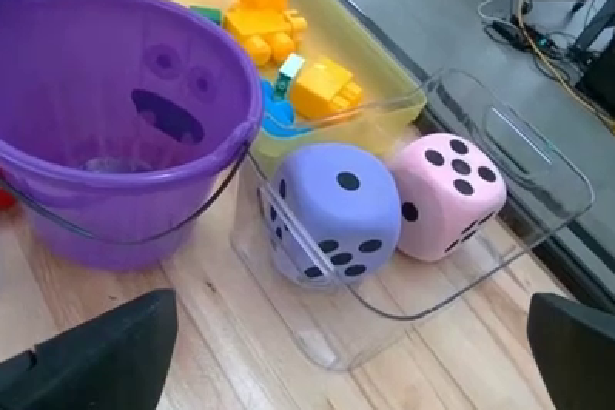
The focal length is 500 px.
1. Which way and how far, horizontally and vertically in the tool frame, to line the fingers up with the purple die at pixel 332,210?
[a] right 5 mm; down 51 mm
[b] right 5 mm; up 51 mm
[a] right 5 mm; down 51 mm
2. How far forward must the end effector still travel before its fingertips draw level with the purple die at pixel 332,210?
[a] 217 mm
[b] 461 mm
[a] 217 mm
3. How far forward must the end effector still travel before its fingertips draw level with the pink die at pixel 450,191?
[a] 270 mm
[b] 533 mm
[a] 270 mm
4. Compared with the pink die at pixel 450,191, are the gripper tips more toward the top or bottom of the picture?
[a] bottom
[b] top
[a] bottom
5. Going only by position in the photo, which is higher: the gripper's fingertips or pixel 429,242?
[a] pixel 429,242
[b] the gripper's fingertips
[a] pixel 429,242
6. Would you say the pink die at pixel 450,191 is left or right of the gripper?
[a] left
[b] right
[b] right
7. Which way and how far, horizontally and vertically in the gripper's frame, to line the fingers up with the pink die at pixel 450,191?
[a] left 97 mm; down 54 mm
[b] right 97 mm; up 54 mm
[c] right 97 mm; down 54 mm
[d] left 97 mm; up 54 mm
[c] right 97 mm; down 54 mm
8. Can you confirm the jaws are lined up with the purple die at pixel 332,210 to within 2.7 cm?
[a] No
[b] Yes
[a] No
